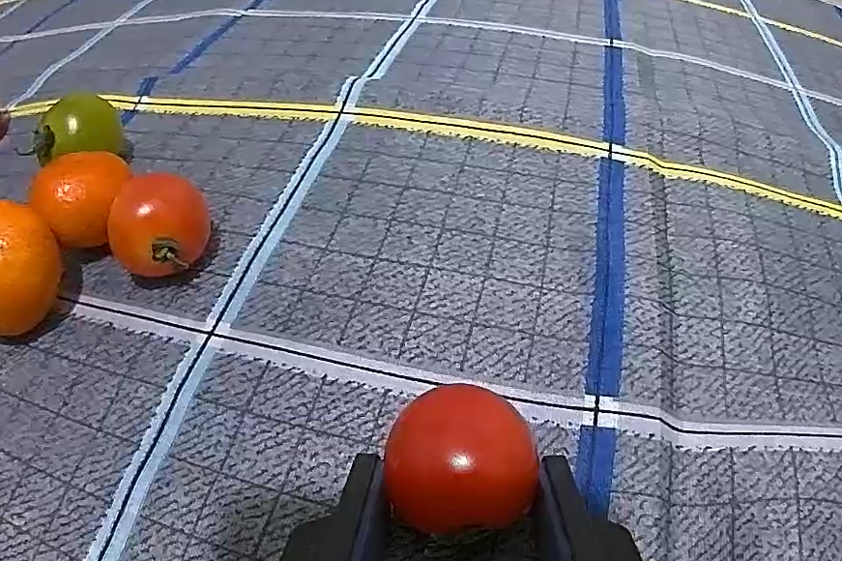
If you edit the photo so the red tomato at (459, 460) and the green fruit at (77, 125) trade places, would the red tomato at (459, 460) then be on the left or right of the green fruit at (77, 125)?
left
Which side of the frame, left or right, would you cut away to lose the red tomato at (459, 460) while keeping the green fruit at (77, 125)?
right
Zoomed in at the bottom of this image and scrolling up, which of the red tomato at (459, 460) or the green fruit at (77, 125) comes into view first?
the red tomato
